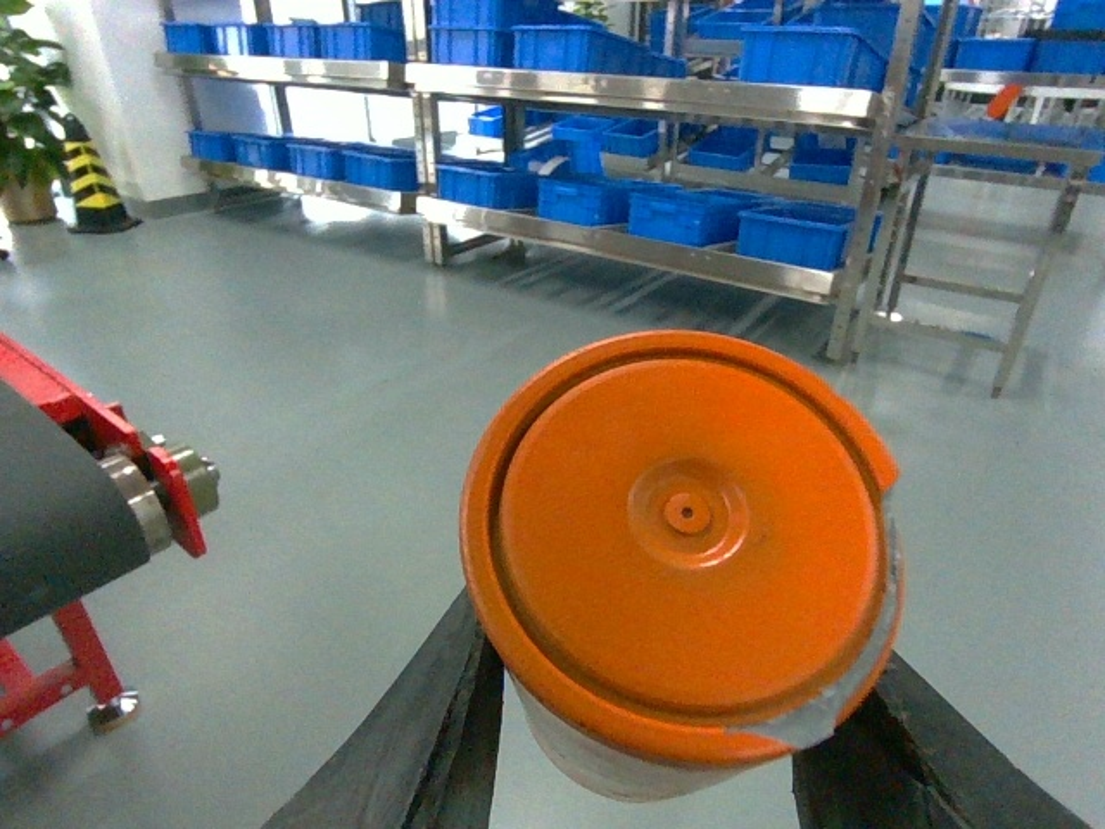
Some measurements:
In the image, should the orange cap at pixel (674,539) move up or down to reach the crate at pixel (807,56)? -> Up
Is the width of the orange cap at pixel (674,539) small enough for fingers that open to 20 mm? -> No
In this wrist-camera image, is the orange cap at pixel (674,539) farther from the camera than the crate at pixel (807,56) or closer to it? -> Closer
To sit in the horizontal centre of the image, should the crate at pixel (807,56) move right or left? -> Left
